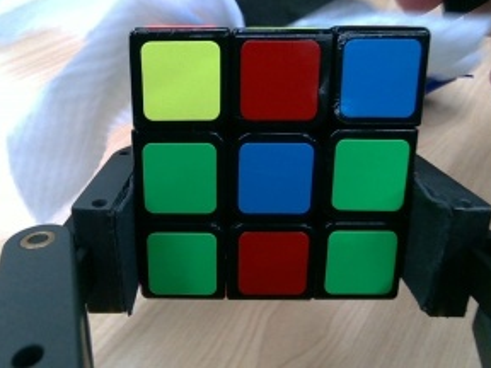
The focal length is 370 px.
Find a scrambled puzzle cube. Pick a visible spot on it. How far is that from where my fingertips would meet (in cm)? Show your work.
Where the fingertips would meet: pixel (256, 170), depth ≈ 11.2 cm
Scrambled puzzle cube: pixel (277, 109), depth ≈ 7.9 cm
Forward = object depth - fingertip depth = 7.9 - 11.2 = -3.3 cm
Right of the fingertips ≈ 0.2 cm
Down from the fingertips ≈ -1.3 cm
Straight-line distance = √(forward² + right² + down²) = √((-3.3)² + 0.2² + (-1.3)²) = 3.6 cm
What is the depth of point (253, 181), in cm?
8.2
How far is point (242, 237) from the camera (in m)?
0.085
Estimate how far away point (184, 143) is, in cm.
8.0
